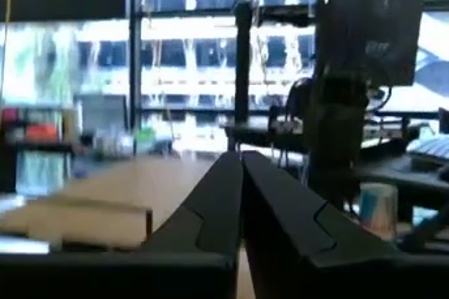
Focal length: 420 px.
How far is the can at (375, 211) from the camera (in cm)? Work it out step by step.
Actual span ≈ 5.2 cm
Edge pixels: (359, 211), (397, 211)
Apparent span = 397 − 359 = 38 px
Depth = focal length × actual span / apparent span = 420 × 5.2 / 38 = 57.5 cm
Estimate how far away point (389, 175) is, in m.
0.973
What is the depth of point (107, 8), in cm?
342.2
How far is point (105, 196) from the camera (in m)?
0.502
